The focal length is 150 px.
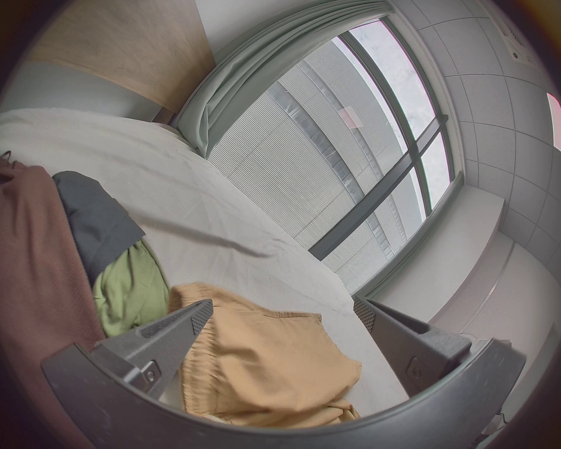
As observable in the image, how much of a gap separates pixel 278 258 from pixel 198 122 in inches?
32.91

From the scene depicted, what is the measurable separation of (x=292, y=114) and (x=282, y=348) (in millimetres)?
1247

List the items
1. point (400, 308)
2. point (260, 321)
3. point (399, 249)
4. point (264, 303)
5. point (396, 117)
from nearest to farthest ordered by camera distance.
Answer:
point (260, 321) < point (264, 303) < point (396, 117) < point (400, 308) < point (399, 249)

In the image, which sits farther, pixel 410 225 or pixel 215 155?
pixel 410 225

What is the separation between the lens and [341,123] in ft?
3.413

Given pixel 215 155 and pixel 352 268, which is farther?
pixel 352 268

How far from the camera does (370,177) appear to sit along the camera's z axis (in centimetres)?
130.8

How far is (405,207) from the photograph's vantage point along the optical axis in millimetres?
1452

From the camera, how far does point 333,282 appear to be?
1.099 metres

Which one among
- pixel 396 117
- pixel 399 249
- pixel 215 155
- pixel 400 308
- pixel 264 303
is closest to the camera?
pixel 264 303

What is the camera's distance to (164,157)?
0.409m

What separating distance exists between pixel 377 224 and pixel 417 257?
2.935 feet

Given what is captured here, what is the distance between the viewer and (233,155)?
947mm

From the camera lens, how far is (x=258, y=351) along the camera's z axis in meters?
0.180

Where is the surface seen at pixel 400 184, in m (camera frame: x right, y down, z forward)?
(1.293, -0.432, 1.321)

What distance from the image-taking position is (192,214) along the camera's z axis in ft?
1.112

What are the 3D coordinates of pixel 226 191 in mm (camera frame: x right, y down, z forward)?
(-263, -163, 712)

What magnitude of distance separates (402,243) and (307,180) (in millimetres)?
1638

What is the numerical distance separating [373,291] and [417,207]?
123.6cm

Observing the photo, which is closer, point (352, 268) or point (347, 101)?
point (347, 101)

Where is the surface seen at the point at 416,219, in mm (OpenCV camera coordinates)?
(1825, -75, 1578)

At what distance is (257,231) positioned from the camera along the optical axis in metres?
0.655

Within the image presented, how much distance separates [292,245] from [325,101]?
112.3cm
